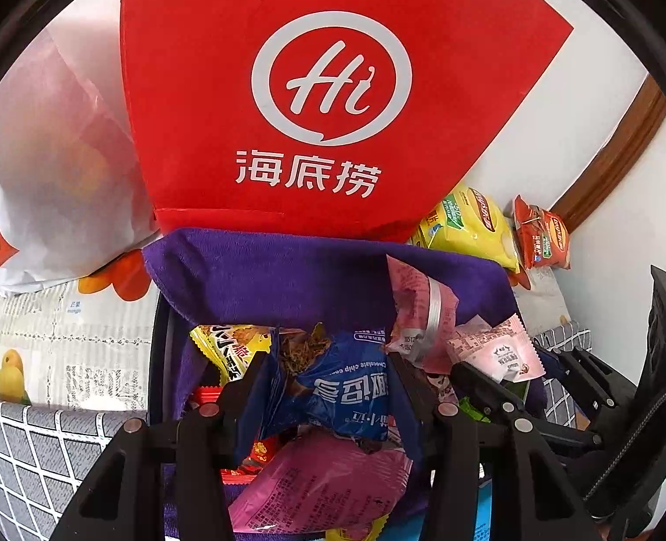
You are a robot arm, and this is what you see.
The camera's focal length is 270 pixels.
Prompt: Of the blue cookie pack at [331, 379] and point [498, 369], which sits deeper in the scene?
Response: Point [498, 369].

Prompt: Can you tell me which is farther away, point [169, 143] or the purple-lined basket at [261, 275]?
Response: The purple-lined basket at [261, 275].

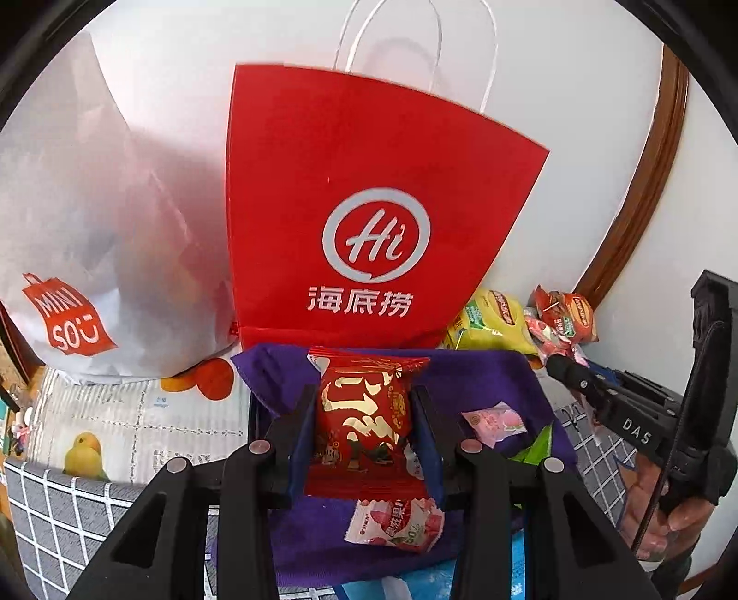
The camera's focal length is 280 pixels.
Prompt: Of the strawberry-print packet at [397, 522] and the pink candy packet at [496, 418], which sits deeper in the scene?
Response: The pink candy packet.

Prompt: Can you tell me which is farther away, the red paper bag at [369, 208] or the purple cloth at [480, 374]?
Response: The purple cloth.

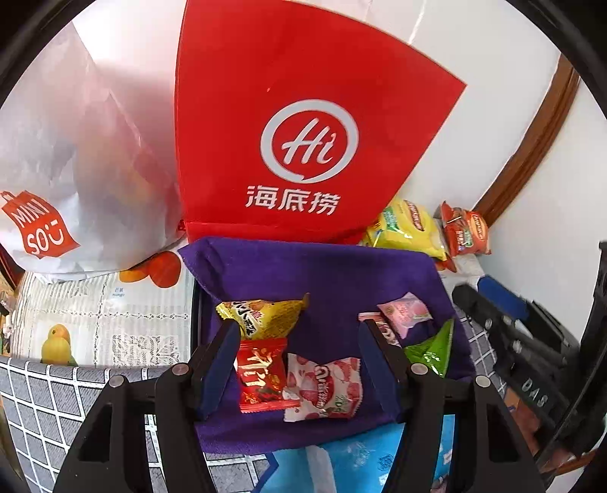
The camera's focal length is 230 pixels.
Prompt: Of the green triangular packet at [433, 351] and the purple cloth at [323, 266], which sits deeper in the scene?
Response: The purple cloth.

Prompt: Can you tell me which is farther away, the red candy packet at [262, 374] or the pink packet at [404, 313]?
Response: The pink packet.

